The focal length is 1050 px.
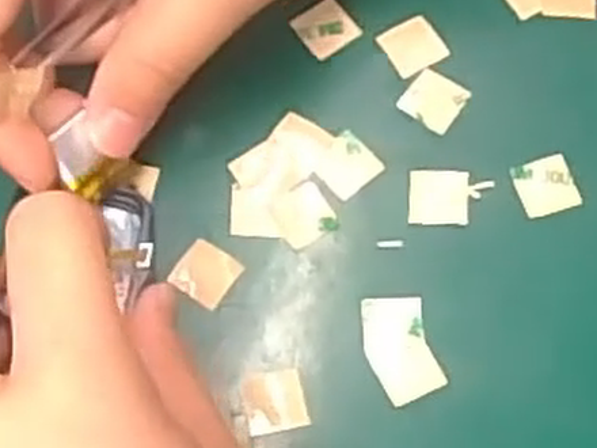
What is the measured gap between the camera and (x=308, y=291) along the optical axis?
0.278m

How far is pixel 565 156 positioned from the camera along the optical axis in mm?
295

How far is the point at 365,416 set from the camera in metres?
0.267

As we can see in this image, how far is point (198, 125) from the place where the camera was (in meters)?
0.295

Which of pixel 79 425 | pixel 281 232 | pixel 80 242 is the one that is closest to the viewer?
pixel 79 425

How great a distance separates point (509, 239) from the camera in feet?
0.939

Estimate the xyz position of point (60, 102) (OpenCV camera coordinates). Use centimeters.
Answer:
(-6.1, -3.1, 26.8)

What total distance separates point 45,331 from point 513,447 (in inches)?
5.10

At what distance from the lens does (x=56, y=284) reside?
0.204 m

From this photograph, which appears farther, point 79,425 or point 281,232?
point 281,232

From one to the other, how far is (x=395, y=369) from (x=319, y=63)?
0.090 meters

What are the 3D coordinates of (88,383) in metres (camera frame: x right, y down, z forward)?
(-0.039, 0.030, 0.192)

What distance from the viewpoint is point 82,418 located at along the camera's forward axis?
0.189 m

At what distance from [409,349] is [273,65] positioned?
0.089m

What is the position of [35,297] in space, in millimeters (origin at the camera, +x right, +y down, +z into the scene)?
(-51, 14, 201)

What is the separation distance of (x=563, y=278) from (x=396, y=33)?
0.274ft

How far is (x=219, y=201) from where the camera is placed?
0.938 feet

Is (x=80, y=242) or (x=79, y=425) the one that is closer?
(x=79, y=425)

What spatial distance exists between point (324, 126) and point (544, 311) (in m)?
0.077

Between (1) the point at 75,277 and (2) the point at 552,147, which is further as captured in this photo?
(2) the point at 552,147

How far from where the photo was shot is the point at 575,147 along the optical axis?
0.971ft

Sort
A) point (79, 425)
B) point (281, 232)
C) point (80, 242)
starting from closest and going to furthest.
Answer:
point (79, 425), point (80, 242), point (281, 232)

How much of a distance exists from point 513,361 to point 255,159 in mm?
87
